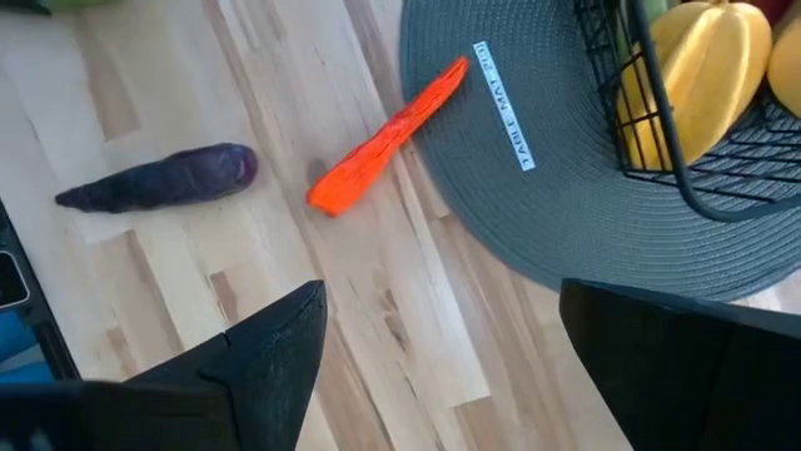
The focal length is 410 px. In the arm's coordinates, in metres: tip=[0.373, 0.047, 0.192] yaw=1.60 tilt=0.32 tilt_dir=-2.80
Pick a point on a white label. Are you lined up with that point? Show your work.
White label: pixel (482, 49)
Going straight down, the gripper lands at: (449, 235)
Offset right in the picture: about 0.024 m
Offset up in the picture: about 0.136 m
Picture right, in the arm's axes = (cos(yaw), sin(yaw)) = (cos(1.60), sin(1.60)) = (-0.029, 1.000)
Picture up, in the arm's axes = (-sin(yaw), cos(yaw)) = (-1.000, -0.029)
Move = offset right * picture right + offset up * picture up = 0.024 * (-0.029, 1.000) + 0.136 * (-1.000, -0.029) = (-0.137, 0.020) m
Target = tip + move = (0.373, 0.047) + (-0.137, 0.020) = (0.236, 0.067) m
Distance to move = sqrt((-0.137)^2 + 0.020^2) = 0.138 m
Lined up (within 0.02 m)? 0.138 >= 0.02, so no
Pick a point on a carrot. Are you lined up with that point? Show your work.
Carrot: pixel (334, 193)
Going straight down, the gripper lands at: (449, 235)
Offset right in the picture: about -0.079 m
Offset up in the picture: about 0.031 m
Picture right, in the arm's axes = (cos(yaw), sin(yaw)) = (cos(1.60), sin(1.60)) = (-0.029, 1.000)
Picture up, in the arm's axes = (-sin(yaw), cos(yaw)) = (-1.000, -0.029)
Move = offset right * picture right + offset up * picture up = -0.079 * (-0.029, 1.000) + 0.031 * (-1.000, -0.029) = (-0.029, -0.080) m
Target = tip + move = (0.373, 0.047) + (-0.029, -0.080) = (0.344, -0.033) m
Distance to move = sqrt((-0.029)^2 + (-0.080)^2) = 0.085 m
Lined up (within 0.02 m)? 0.085 >= 0.02, so no
